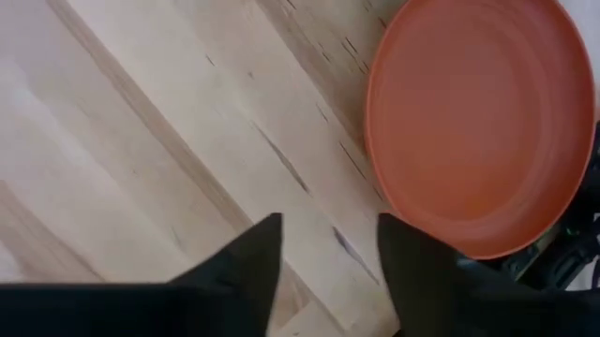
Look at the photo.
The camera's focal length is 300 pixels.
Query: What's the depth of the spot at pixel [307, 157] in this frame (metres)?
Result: I'd estimate 0.20 metres.
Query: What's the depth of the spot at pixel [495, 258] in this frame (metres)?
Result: I'd estimate 0.22 metres.
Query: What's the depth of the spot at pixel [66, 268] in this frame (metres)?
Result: I'd estimate 0.17 metres.
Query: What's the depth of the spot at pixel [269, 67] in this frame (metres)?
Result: I'd estimate 0.19 metres.
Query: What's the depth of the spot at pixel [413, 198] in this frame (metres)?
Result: I'd estimate 0.20 metres.
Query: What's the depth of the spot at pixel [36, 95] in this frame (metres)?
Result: I'd estimate 0.16 metres.
